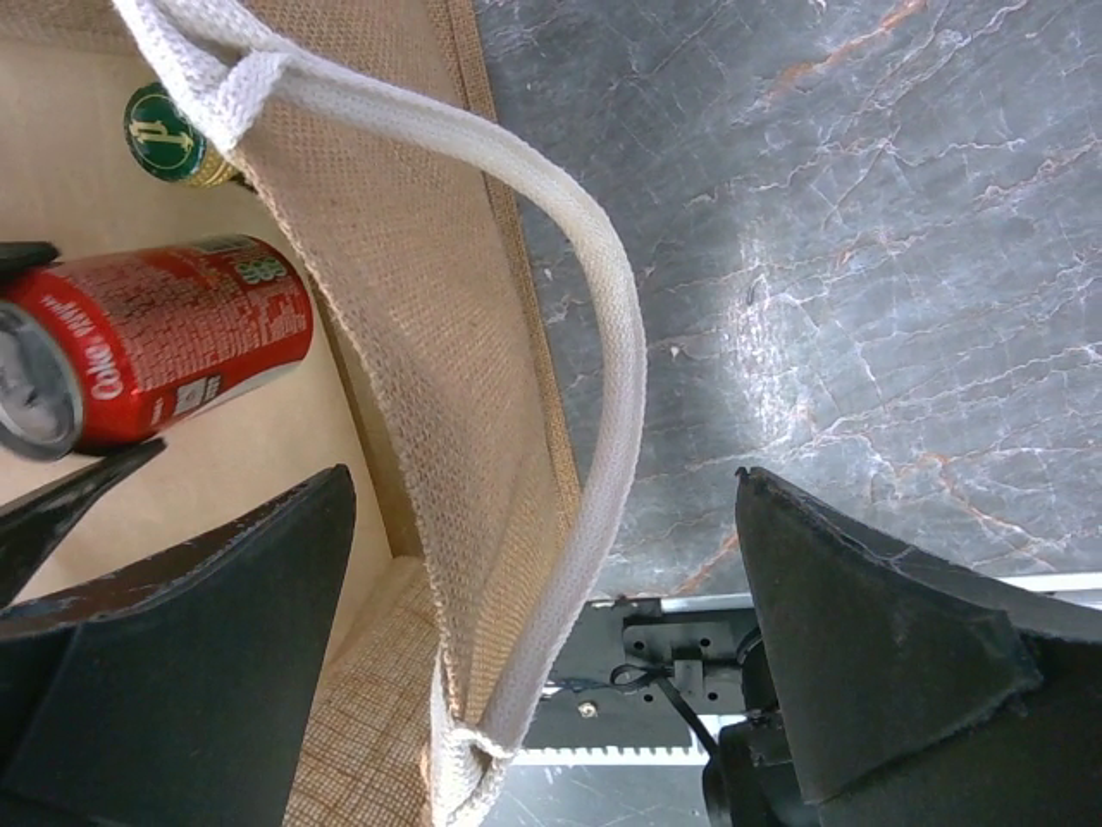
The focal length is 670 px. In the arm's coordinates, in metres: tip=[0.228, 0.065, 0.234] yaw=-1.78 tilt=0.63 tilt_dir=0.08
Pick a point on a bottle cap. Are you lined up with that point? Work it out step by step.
Bottle cap: pixel (166, 136)
Spot straight below the gripper: (630, 329)
Offset right in the image ~ -0.107 m
Offset up in the image ~ 0.079 m
Image right, in the arm's axes = (cos(yaw), sin(yaw)) = (cos(-1.78), sin(-1.78)) = (-0.208, -0.978)
Image up, in the arm's axes = (-sin(yaw), cos(yaw)) = (0.978, -0.208)
Move = offset right * image right + offset up * image up = -0.107 * (-0.208, -0.978) + 0.079 * (0.978, -0.208) = (0.100, 0.088) m
New position = tip + move = (0.228, 0.065) + (0.100, 0.088) = (0.328, 0.153) m
Distance to move = sqrt(0.100**2 + 0.088**2) = 0.133 m
Lined up (within 0.02 m)? 0.133 >= 0.02, so no
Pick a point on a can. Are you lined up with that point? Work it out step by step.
Can: pixel (174, 345)
Spot straight below the gripper: (630, 329)
Offset right in the image ~ -0.136 m
Offset up in the image ~ 0.018 m (measured in the arm's xy plane; from this camera angle, the point appears below the landing spot)
Image right, in the arm's axes = (cos(yaw), sin(yaw)) = (cos(-1.78), sin(-1.78)) = (-0.208, -0.978)
Image up, in the arm's axes = (-sin(yaw), cos(yaw)) = (0.978, -0.208)
Move = offset right * image right + offset up * image up = -0.136 * (-0.208, -0.978) + 0.018 * (0.978, -0.208) = (0.046, 0.129) m
New position = tip + move = (0.228, 0.065) + (0.046, 0.129) = (0.274, 0.194) m
Distance to move = sqrt(0.046**2 + 0.129**2) = 0.137 m
Lined up (within 0.02 m)? 0.137 >= 0.02, so no
